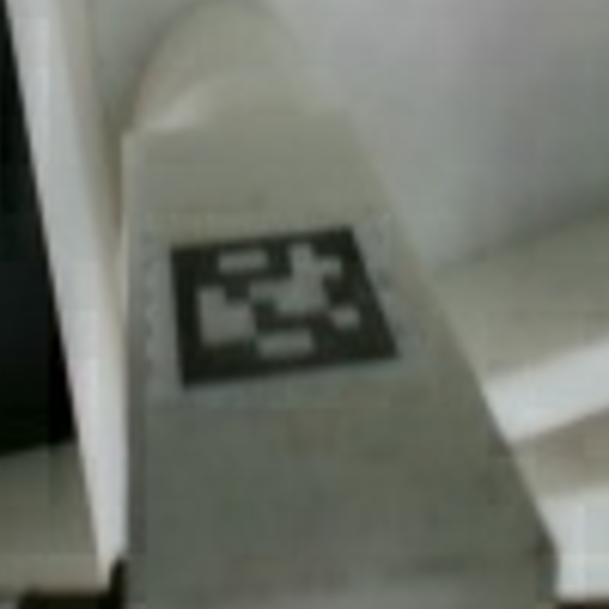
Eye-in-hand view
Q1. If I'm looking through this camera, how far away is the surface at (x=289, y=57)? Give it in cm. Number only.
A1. 15.7

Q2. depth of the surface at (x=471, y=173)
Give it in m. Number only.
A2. 0.168

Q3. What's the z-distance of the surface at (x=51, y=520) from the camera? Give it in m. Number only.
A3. 0.161

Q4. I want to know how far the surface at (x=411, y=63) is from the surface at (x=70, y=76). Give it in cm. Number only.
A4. 5.9

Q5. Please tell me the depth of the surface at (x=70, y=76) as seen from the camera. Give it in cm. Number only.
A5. 13.3

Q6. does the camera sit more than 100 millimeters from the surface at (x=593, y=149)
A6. Yes.

